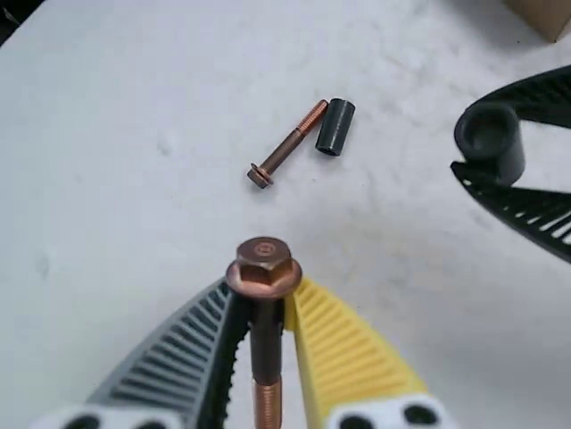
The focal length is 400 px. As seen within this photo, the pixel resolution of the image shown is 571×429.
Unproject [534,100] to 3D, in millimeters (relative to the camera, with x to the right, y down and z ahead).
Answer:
(79, -37, 129)

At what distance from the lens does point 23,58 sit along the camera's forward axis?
381mm

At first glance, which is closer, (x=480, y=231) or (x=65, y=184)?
(x=480, y=231)

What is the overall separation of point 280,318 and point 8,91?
401mm

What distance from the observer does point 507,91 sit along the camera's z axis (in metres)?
0.132

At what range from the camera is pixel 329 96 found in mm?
274

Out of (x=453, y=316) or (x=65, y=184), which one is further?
(x=65, y=184)

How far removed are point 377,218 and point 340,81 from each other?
9.7 cm

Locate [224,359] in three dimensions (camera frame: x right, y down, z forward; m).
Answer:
(-0.015, 0.034, 0.096)

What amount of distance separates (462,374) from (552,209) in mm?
145

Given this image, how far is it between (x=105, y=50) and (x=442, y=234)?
0.309 m

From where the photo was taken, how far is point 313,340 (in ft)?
0.330

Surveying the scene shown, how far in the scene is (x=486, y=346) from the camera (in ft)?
0.749

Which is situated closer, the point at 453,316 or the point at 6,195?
the point at 453,316

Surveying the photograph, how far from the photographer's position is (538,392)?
217 millimetres

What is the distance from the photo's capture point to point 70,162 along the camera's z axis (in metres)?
0.344

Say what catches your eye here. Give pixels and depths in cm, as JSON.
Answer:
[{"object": "loose bolt", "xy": [287, 146], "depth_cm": 27.4}, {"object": "copper bolt", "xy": [265, 269], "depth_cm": 11.0}, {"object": "loose sleeve", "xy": [336, 125], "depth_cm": 26.4}]

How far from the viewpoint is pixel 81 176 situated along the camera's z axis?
0.339 meters
